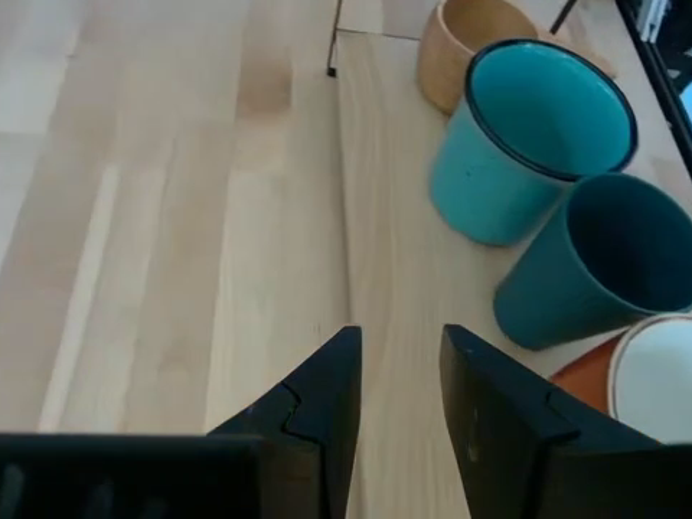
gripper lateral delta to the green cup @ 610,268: right: 0.14 metres
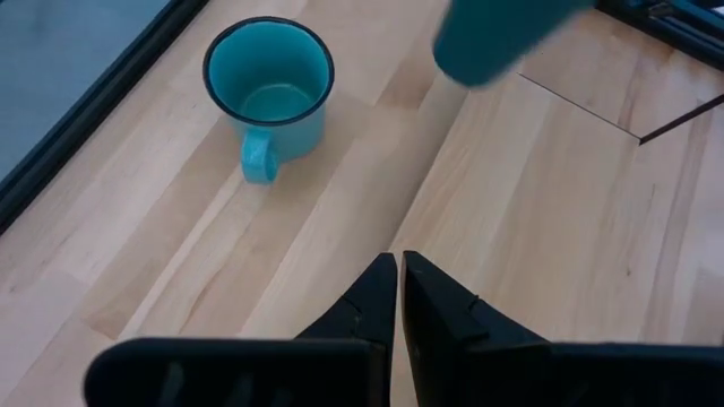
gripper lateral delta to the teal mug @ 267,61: left: 0.11 metres
